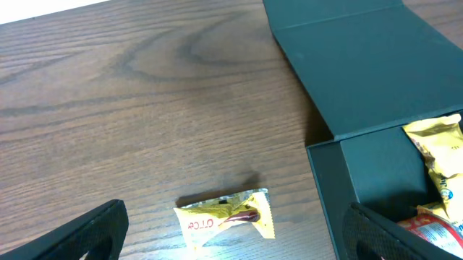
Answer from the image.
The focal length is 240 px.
Operator: If the wrist turned the camera toward the lid, would it be turning right or left?
Robot: Right.
Operator: Suppose a hand passes sideways just in front of the lens, blocking the lid earlier than the yellow packet at (207, 217). From which side, left or right, did it enter?
Robot: Right.
Operator: If the robot must leave behind whichever item appears nearer the top of the photo, which of the lid or the yellow packet at (207, 217) does it take?
Robot: The yellow packet.
